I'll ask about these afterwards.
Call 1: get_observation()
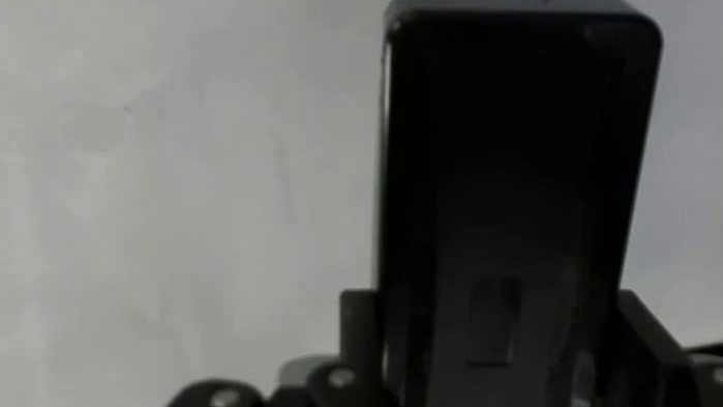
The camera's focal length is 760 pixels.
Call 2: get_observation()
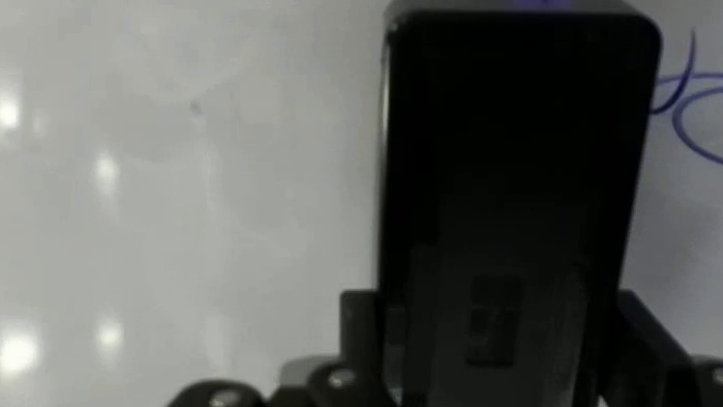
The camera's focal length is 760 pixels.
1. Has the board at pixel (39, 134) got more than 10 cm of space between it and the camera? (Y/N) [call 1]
Y.
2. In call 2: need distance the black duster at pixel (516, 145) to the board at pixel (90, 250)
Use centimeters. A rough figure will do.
12 cm.
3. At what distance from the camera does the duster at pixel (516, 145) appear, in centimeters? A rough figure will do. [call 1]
14 cm.
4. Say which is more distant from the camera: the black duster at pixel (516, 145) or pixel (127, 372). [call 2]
Pixel (127, 372).
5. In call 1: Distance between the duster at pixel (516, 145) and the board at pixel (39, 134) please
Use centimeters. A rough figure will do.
16 cm.
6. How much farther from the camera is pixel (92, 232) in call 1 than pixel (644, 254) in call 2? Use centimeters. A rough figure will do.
4 cm.
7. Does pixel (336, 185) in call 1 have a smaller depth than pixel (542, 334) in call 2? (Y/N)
N.
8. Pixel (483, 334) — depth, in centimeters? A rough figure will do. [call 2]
15 cm.
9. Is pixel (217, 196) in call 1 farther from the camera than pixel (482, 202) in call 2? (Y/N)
Y.
